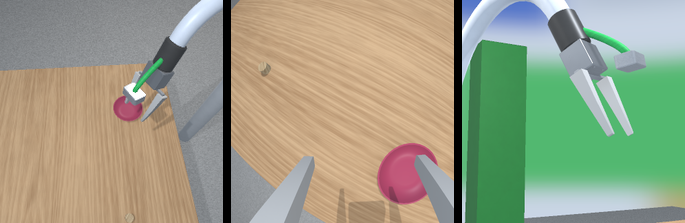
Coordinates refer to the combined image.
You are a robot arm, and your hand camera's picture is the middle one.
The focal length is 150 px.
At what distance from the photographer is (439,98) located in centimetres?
28.0

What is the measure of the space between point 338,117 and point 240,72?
1.045ft

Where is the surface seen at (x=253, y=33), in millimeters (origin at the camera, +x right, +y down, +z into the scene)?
(-282, -244, 379)

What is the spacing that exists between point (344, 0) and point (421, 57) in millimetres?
271

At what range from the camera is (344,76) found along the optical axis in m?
0.315

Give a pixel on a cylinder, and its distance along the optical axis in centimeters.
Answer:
(264, 67), 32.3 centimeters

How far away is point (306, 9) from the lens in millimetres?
365

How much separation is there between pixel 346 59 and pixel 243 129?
305 millimetres

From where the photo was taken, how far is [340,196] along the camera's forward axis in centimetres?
27.6

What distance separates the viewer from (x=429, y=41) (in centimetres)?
30.4

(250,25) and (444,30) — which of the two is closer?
(444,30)

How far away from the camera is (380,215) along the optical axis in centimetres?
25.8

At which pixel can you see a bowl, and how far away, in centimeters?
(402, 174), 26.4 centimeters

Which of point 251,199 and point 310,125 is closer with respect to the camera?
point 310,125

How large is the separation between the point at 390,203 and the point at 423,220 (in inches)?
3.96

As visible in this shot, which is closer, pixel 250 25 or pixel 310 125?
pixel 310 125

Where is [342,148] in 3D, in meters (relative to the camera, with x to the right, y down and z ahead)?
(0.000, 0.072, 0.291)

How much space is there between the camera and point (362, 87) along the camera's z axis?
1.003 ft

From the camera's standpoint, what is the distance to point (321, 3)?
0.363 m
